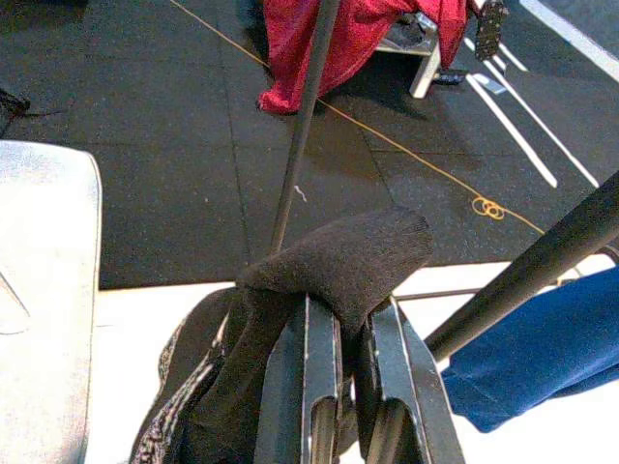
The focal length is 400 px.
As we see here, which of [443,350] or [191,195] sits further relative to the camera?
[191,195]

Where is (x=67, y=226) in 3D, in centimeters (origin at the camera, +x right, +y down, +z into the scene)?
(-31.2, -0.5, 49.6)

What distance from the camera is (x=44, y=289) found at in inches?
17.03

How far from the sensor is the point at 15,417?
35.2 centimetres

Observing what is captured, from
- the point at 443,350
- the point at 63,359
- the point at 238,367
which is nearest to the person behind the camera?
the point at 238,367

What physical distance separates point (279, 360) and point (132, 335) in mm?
798

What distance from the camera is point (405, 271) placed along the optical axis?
90 millimetres

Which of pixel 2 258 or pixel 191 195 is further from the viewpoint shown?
pixel 191 195

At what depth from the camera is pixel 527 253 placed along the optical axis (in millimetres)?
173

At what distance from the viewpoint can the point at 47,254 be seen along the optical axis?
460 mm

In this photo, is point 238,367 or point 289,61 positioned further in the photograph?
point 289,61

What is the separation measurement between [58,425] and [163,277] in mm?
501

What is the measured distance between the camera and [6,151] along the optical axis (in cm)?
55.0

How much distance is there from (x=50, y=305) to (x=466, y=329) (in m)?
0.425

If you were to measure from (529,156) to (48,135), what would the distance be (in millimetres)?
1620

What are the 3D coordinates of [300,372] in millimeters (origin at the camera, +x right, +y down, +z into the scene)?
(-2, 25, 68)

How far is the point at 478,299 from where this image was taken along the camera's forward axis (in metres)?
0.201

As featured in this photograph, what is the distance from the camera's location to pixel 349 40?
115.3 cm

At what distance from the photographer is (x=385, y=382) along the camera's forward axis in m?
0.069

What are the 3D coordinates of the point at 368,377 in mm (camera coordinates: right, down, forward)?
(10, 27, 72)

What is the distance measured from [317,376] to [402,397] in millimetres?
15

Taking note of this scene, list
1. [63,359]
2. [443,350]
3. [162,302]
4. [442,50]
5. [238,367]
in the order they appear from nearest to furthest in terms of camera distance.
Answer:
[238,367]
[443,350]
[63,359]
[162,302]
[442,50]

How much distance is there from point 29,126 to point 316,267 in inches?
48.33
